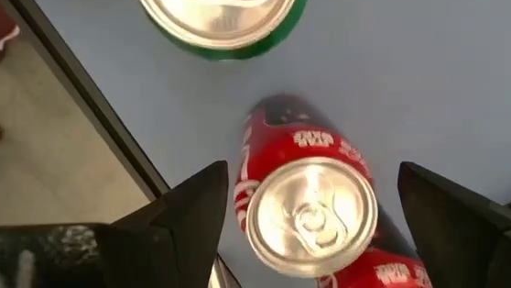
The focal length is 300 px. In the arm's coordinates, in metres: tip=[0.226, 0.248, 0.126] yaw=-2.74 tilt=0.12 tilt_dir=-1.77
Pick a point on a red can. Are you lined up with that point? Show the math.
Red can: at (310, 219)
Spot straight below the gripper: (316, 172)
Offset right in the image: about -0.002 m
Offset up in the image: about -0.020 m
Image right, in the arm's axes = (cos(yaw), sin(yaw)) = (cos(-2.74), sin(-2.74)) = (-0.920, -0.391)
Image up, in the arm's axes = (-sin(yaw), cos(yaw)) = (0.391, -0.920)
Move = offset right * image right + offset up * image up = -0.002 * (-0.920, -0.391) + (-0.020) * (0.391, -0.920) = (-0.006, 0.019) m
New position = tip + move = (0.226, 0.248) + (-0.006, 0.019) = (0.220, 0.267) m
Distance to move = sqrt((-0.006)^2 + 0.019^2) = 0.01992 m
Lined up (within 0.02 m)? 0.01992 < 0.02, so yes
